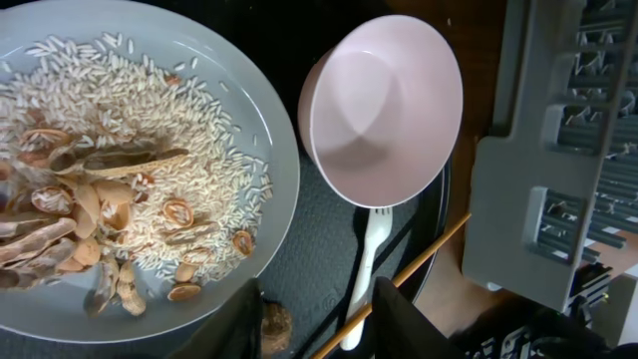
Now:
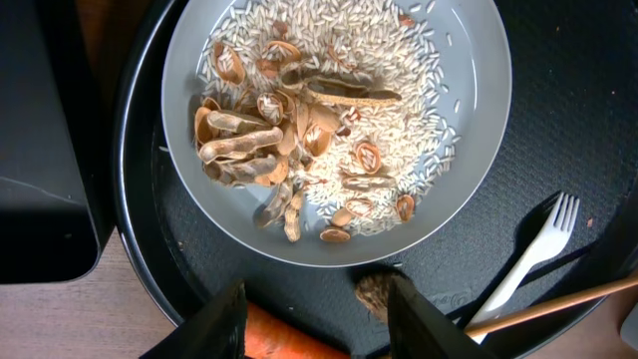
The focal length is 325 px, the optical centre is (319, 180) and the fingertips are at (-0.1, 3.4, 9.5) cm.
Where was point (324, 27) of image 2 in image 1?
[87, 105]
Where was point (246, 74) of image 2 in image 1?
[14, 169]
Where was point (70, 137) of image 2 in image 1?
out of view
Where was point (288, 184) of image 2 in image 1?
[107, 262]
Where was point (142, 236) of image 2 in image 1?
out of view
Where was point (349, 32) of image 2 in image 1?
[116, 104]
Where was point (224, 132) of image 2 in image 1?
[3, 238]
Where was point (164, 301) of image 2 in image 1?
out of view
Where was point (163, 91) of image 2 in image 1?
out of view
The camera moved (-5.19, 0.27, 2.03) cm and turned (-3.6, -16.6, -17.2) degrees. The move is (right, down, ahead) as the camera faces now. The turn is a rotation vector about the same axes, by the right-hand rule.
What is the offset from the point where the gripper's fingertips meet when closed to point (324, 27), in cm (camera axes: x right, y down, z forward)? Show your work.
In image 1: (87, 105)
Lens distortion: small
Corrected for the turn = (87, 105) rotated by (3.6, 16.6, 17.2) degrees = (233, 49)
Parallax in x = 233 - 324 = -91 px
Pixels from centre = 233 - 319 = -86 px
Depth = (focal length * move right - pixels from centre * move ahead) / parallax = (325 * (-5.19) - (-86) * 2.03) / (-91) = (-1686.75 - (-174.58)) / (-91) = -1512.17 / (-91) = 16.6 cm
Right of the camera = (x - centre x) * depth / focal length = (324 - 319) * 16.6 / 325 = 0.3 cm
Down from the camera = (y - centre y) * depth / focal length = (27 - 180) * 16.6 / 325 = -7.8 cm
From the fingertips = (right, down, depth) - fingertips = (0.3, -7.8, 16.6) - (-0.1, 3.4, 9.5) = (0.4, -11.2, 7.1) cm
Between the fingers? no
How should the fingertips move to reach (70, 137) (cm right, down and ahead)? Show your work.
In image 1: out of view, so can't triangulate
Estimated depth ≈ 16.2 cm
Right of the camera ≈ -12.6 cm
Down from the camera ≈ -2.2 cm
From the fingertips = (right, down, depth) - fingertips = (-12.6, -2.2, 16.2) - (-0.1, 3.4, 9.5) = (-12.5, -5.6, 6.7) cm
Between the fingers? no
